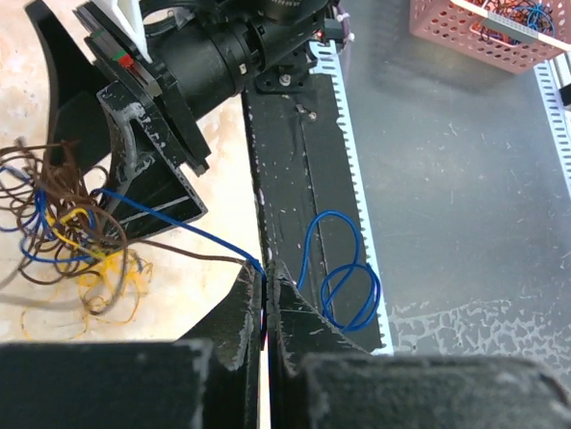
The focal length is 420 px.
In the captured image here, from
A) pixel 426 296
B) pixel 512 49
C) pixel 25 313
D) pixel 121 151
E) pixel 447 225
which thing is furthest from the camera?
pixel 512 49

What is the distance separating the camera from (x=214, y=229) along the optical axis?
0.431 m

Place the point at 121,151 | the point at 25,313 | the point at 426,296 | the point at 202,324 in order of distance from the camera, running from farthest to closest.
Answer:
the point at 426,296
the point at 25,313
the point at 121,151
the point at 202,324

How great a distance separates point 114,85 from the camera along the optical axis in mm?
178

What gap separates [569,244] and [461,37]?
32.6 centimetres

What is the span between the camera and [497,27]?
1.749ft

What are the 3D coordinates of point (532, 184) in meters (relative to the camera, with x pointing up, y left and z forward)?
(0.042, -0.347, 0.602)

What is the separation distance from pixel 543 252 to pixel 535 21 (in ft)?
1.033

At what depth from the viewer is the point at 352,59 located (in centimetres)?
54.5

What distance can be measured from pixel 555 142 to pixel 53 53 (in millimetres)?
677

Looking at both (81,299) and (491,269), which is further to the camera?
(491,269)

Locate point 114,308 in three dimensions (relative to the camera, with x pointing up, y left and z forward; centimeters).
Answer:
(-8.9, 16.1, 38.1)

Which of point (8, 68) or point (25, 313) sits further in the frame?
point (8, 68)

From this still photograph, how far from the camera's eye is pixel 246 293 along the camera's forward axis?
107 millimetres

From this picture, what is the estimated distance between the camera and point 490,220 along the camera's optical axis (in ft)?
1.834

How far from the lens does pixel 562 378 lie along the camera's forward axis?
1.768 ft

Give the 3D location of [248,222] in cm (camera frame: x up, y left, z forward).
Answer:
(-0.8, 4.0, 44.7)

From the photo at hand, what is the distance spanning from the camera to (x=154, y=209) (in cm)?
24.4

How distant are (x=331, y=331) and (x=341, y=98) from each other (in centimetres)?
47.1

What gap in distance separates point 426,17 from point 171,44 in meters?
0.443

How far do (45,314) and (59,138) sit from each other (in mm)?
187

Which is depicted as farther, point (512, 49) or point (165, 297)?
point (512, 49)

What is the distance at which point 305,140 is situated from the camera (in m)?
0.488
